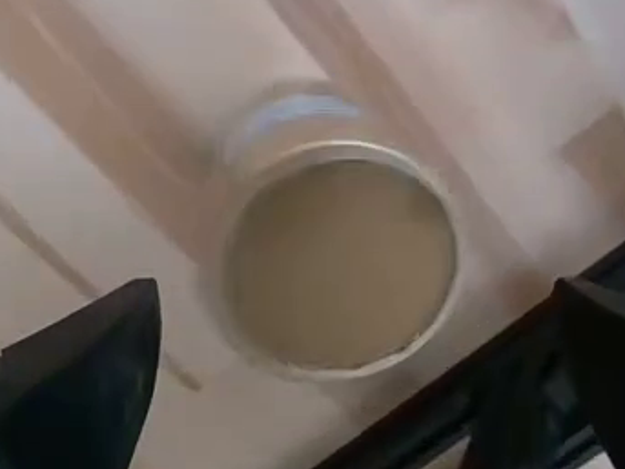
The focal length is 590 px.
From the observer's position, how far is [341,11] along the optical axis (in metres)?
0.22

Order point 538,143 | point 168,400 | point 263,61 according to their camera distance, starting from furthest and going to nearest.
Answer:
point 168,400 → point 538,143 → point 263,61

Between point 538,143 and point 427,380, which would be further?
point 427,380

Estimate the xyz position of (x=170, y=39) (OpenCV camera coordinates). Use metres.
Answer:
(-0.053, -0.072, 0.215)

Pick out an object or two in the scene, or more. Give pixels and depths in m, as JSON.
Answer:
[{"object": "tan jar", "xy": [339, 258], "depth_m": 0.129}]

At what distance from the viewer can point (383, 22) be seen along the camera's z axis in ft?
0.72

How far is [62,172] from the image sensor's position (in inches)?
9.08

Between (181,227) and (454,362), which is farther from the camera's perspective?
(454,362)

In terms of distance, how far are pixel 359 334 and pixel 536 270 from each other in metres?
0.16

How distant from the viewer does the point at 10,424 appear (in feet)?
0.20

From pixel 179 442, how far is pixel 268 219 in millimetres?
200

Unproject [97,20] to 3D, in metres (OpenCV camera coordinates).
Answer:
(-0.078, -0.078, 0.210)

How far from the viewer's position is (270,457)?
0.30 meters

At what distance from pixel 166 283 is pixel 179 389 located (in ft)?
0.18

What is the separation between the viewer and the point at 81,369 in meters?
0.08

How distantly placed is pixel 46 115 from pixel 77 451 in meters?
0.18

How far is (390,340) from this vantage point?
0.453ft

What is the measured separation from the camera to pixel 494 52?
229 mm
